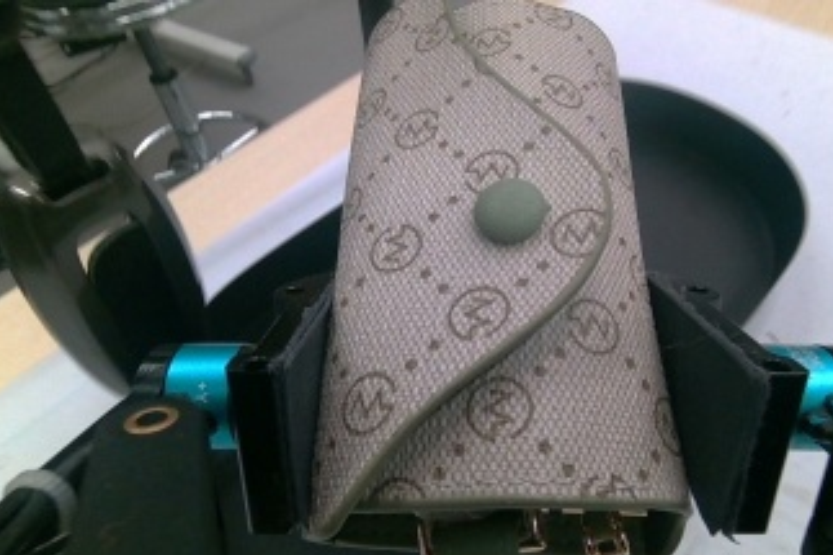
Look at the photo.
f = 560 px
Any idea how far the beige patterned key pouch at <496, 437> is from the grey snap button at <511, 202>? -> ~3.5 cm.
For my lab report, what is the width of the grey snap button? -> ~1.0 cm.
